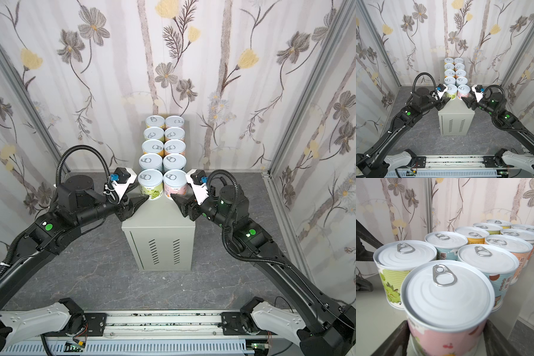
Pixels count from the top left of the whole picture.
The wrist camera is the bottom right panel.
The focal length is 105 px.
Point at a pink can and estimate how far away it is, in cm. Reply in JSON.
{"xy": [446, 293], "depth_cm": 8.0}
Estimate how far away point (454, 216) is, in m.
0.653
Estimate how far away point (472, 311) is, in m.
0.068
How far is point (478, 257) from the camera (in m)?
0.135
